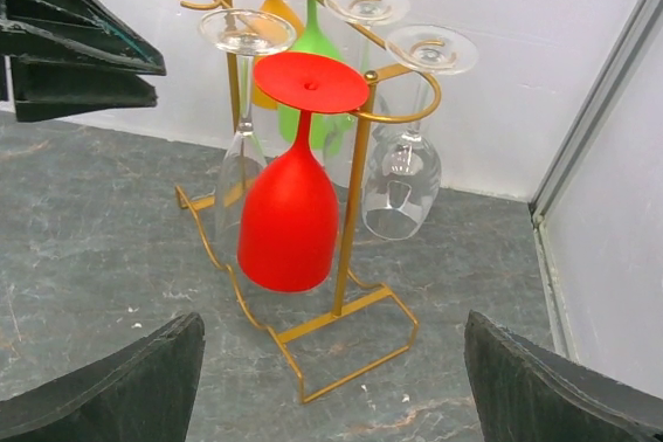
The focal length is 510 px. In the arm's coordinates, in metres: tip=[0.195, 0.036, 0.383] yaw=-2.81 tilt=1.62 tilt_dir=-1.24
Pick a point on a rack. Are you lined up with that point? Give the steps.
Rack: at (381, 289)
Going straight down, the gripper lands: below the image
Gap right in the image ≈ 0.089 m
Gap up in the image ≈ 0.289 m
Image right, in the arm's axes = (cos(yaw), sin(yaw)) = (cos(-2.81), sin(-2.81)) = (-0.946, -0.326)
Image up, in the arm's axes = (-sin(yaw), cos(yaw)) = (0.326, -0.946)
Move = gap right · image right + gap up · image up = 0.089 · (-0.946, -0.326) + 0.289 · (0.326, -0.946) = (0.010, -0.302) m
Target = tip + move = (0.195, 0.036) + (0.010, -0.302) = (0.205, -0.266) m
Length of the move = √(0.010² + (-0.302)²) = 0.302 m
Lined up (within 0.02 m)? 0.302 ≥ 0.02, so no
